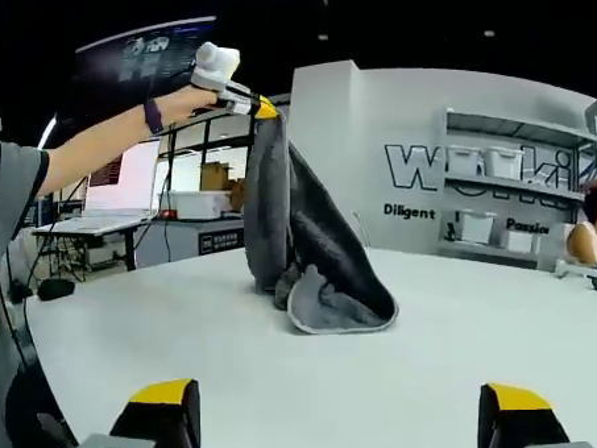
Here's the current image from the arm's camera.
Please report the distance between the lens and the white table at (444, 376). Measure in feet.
0.8 feet.

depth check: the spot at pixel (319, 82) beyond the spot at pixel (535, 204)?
Yes.

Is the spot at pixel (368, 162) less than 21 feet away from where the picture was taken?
Yes.

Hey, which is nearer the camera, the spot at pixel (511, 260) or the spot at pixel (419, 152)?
The spot at pixel (511, 260).

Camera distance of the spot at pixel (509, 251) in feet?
5.5 feet.

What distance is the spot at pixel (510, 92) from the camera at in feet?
6.7 feet.

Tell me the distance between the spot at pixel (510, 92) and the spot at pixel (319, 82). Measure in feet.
6.9 feet.

